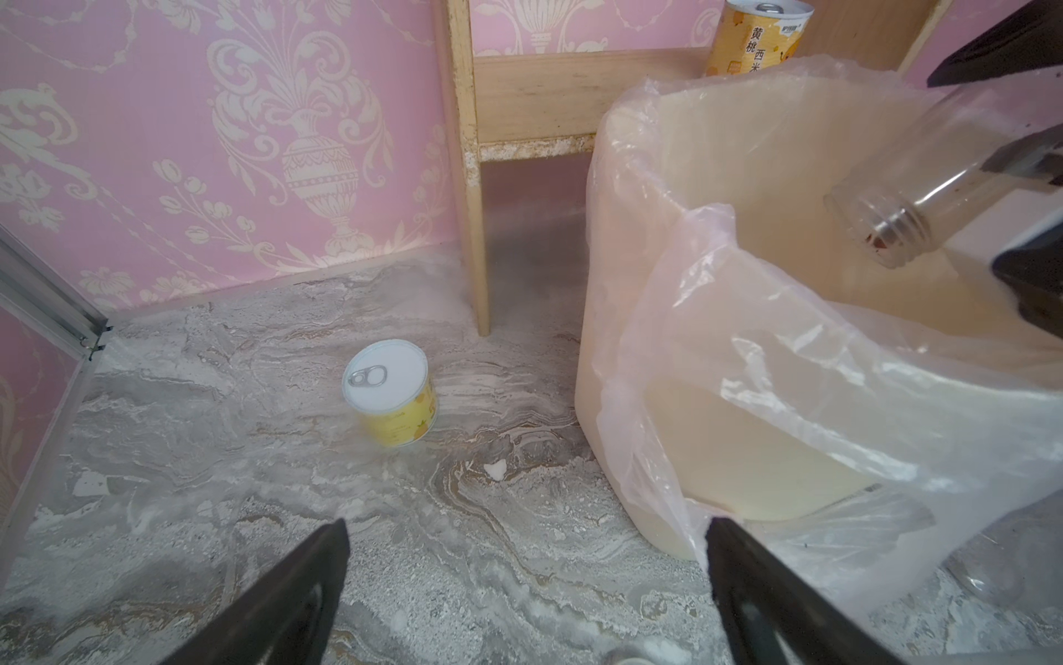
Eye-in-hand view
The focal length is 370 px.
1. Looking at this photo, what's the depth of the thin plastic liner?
11.0 cm, roughly.
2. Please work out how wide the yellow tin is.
Around 6.8 cm across.
